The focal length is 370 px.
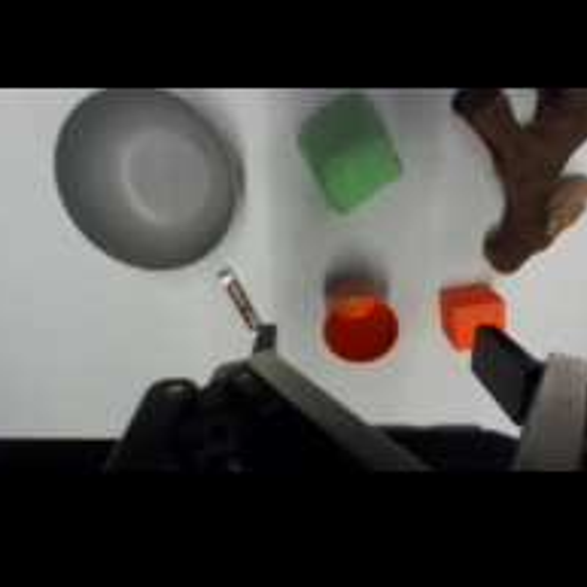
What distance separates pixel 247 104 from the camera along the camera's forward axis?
37.3 cm

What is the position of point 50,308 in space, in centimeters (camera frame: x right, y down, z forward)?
(-30.9, 1.9, 47.7)

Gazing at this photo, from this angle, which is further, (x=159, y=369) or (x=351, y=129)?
(x=159, y=369)

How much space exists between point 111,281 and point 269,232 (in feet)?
0.677

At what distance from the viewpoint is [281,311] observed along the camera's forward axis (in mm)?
465

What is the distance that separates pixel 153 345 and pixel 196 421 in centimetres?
42.2

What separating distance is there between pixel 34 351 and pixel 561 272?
675mm

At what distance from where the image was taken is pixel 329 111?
1.188 ft

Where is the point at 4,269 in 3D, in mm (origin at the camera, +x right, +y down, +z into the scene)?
(-353, -30, 457)

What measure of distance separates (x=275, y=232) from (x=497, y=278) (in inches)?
10.64

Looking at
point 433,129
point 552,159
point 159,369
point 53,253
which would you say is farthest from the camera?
point 159,369

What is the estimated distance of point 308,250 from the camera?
17.02 inches

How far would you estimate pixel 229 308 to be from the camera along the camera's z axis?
466mm

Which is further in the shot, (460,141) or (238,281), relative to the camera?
(238,281)

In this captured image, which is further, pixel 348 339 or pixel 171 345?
pixel 171 345

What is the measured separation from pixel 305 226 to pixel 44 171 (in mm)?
295

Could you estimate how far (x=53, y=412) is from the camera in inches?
21.42

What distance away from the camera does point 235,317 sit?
470 mm

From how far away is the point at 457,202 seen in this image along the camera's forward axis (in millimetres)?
402

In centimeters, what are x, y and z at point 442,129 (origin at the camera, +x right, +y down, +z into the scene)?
(15.5, -17.1, 37.3)

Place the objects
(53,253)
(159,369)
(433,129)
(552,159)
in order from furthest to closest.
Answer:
(159,369) → (53,253) → (433,129) → (552,159)

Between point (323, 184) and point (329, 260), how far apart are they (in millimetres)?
101

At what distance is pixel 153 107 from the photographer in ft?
1.175
